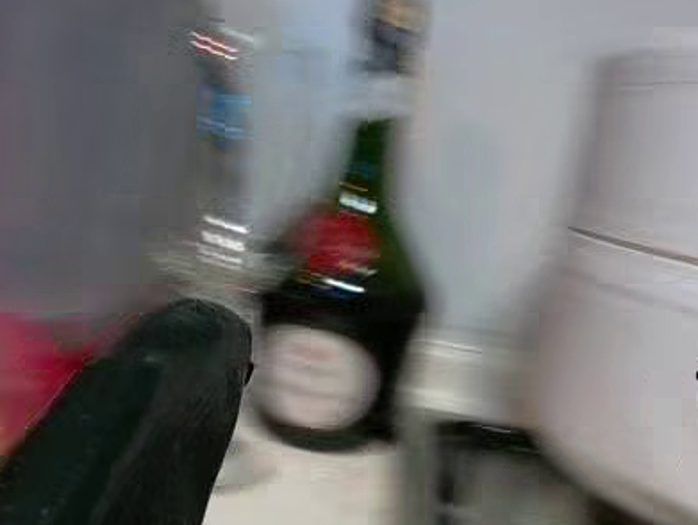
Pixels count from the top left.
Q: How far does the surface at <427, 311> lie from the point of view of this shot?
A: 15.6 in
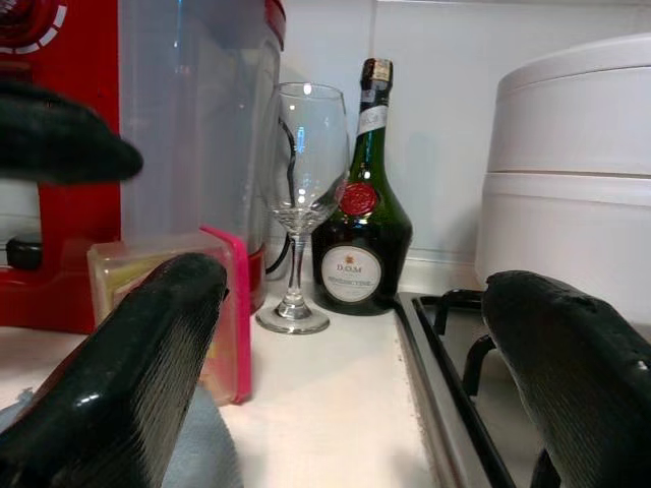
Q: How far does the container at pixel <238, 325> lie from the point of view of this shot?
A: 8.4 in
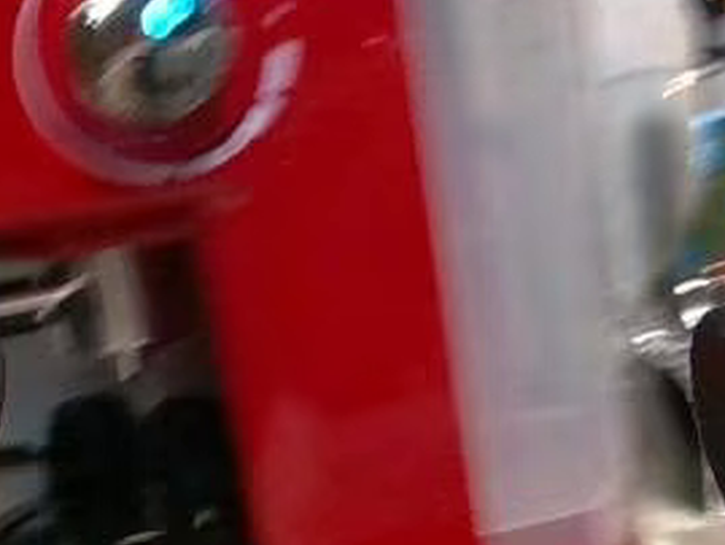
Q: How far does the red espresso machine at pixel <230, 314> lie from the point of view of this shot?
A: 12.4 in
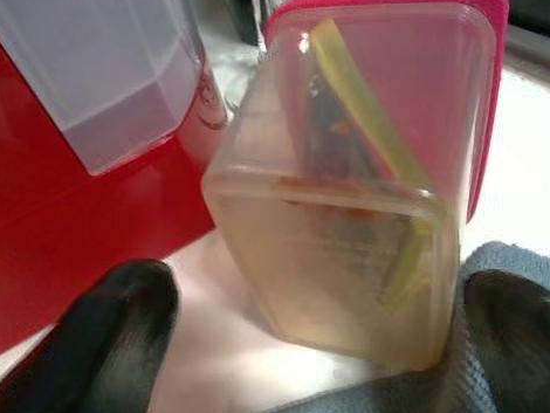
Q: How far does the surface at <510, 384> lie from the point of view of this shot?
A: 3.1 in
